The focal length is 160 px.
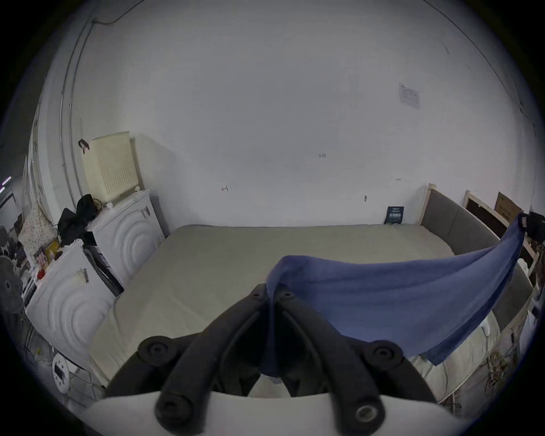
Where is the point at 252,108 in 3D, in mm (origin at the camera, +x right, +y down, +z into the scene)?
(-118, -647, 797)

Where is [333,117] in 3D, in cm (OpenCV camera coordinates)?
(35.7, -59.9, 78.5)

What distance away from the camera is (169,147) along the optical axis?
36.27 inches

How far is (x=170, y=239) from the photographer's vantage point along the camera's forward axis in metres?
0.998

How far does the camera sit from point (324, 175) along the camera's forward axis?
0.963m

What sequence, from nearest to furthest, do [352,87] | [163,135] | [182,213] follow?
[352,87]
[163,135]
[182,213]

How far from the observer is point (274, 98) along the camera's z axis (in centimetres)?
76.3

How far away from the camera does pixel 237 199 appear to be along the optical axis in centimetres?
108.5

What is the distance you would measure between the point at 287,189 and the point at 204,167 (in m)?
0.572

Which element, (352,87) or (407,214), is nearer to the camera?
(352,87)

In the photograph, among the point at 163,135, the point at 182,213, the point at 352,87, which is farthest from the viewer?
the point at 182,213

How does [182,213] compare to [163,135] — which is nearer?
[163,135]

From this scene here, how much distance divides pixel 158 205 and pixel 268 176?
3.196 feet

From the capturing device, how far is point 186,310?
0.529m

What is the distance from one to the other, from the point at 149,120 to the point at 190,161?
509 mm

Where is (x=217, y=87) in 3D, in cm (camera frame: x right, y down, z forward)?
(-33.7, -80.1, 72.8)

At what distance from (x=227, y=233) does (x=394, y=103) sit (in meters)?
1.439

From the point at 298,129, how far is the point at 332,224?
69.7 cm

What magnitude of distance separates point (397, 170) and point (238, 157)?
1.101 meters

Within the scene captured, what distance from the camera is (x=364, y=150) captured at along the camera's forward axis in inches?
33.74

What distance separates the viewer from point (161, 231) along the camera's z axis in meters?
1.101

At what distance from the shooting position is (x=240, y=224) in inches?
46.31
